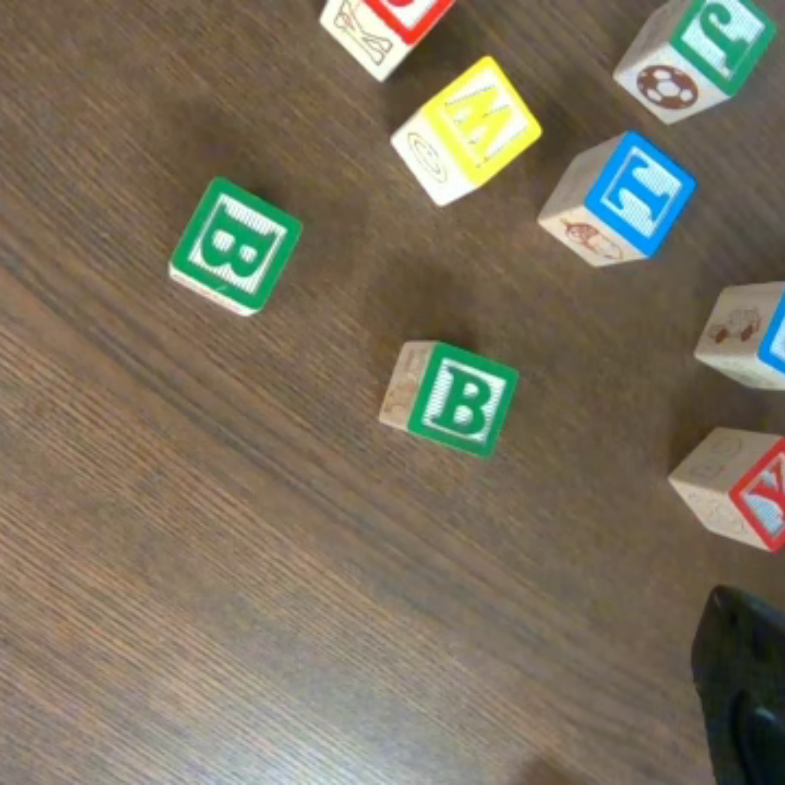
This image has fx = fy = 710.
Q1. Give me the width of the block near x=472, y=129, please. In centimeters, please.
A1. Maybe 4 centimeters.

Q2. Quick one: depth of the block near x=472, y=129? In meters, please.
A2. Roughly 0.22 meters.

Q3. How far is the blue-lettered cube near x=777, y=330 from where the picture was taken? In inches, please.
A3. The blue-lettered cube near x=777, y=330 sits about 9 inches away.

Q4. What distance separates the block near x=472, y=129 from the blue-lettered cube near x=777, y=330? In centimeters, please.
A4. Roughly 13 centimeters in a straight line.

